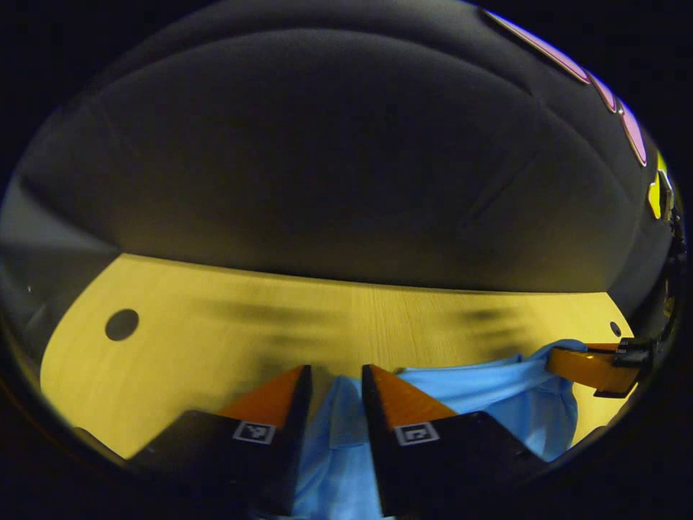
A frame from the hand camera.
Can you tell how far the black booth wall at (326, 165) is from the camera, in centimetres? About 12.2 centimetres
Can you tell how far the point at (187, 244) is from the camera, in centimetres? About 20.0 centimetres
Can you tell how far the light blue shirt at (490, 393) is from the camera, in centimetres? About 14.6 centimetres
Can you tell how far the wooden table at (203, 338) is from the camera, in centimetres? About 16.7 centimetres
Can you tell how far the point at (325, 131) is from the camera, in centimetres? About 10.2 centimetres
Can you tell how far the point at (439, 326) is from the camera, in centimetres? About 21.8 centimetres
